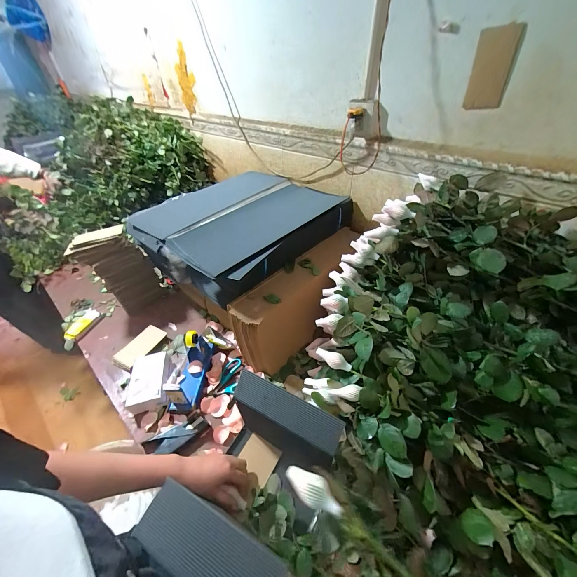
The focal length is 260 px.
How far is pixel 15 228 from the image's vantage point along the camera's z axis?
4.273 ft

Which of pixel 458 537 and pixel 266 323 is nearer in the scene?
pixel 458 537

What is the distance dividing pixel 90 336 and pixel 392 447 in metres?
0.956

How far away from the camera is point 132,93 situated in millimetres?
1622

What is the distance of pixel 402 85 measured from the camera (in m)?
0.730

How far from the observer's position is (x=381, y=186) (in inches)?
34.45

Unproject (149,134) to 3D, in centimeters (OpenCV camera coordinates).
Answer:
(-72.9, -80.4, 138.3)

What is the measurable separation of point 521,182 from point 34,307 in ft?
7.935

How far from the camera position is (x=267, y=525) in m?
0.486

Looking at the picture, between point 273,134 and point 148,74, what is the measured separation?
37.58 inches

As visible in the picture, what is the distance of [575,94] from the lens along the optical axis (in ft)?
1.765

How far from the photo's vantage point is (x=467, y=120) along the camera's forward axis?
0.663 metres

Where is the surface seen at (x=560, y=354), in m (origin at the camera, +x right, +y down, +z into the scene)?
(0.571, 0.138, 0.554)

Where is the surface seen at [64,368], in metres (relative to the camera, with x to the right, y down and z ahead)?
(-1.618, 0.576, 1.907)

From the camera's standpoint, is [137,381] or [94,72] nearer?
[137,381]

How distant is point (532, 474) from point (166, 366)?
83.0 centimetres

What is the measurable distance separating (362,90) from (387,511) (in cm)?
108.2

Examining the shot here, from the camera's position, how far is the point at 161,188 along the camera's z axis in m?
1.414

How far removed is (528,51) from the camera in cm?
54.2

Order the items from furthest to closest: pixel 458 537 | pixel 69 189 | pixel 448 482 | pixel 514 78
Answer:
pixel 69 189
pixel 514 78
pixel 448 482
pixel 458 537

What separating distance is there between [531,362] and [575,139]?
482 millimetres

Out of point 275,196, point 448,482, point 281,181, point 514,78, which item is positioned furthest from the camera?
point 281,181

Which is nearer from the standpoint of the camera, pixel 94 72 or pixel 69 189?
pixel 69 189
